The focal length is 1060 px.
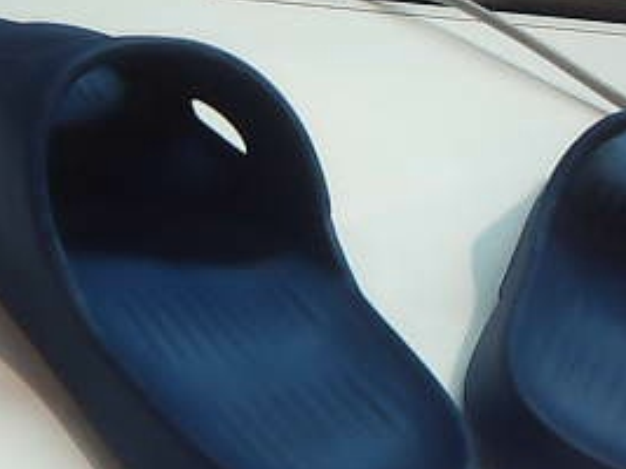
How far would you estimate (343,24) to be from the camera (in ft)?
1.930

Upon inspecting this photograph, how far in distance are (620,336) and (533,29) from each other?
0.343 meters

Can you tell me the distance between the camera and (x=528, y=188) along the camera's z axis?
0.482 meters

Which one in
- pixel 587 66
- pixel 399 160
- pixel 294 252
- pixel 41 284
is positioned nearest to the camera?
pixel 41 284

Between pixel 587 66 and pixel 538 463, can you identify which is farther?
pixel 587 66

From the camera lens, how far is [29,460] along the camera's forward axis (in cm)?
27.7

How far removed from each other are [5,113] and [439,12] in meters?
0.391

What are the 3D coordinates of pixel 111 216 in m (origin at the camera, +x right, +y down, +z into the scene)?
(-0.066, -0.006, 0.343)

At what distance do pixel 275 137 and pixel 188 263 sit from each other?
52mm

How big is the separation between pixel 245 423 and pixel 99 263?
0.246ft

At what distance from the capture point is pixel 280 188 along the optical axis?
35.6 cm

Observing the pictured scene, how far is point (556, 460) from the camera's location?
1.006ft

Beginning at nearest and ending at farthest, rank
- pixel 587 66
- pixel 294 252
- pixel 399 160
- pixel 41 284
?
pixel 41 284
pixel 294 252
pixel 399 160
pixel 587 66

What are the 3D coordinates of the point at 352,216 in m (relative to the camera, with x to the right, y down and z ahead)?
(0.016, -0.007, 0.422)

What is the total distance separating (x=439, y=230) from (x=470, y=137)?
9.4 cm

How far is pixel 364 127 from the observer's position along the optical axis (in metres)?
0.492

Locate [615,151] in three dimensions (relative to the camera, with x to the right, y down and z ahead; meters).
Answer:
(0.119, -0.033, 0.437)

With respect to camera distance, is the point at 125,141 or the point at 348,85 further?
the point at 348,85

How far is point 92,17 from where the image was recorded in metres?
0.512

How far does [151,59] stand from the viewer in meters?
0.313

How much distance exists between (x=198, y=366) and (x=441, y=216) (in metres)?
0.181

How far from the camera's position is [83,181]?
352 millimetres

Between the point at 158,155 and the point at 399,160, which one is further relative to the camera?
the point at 399,160
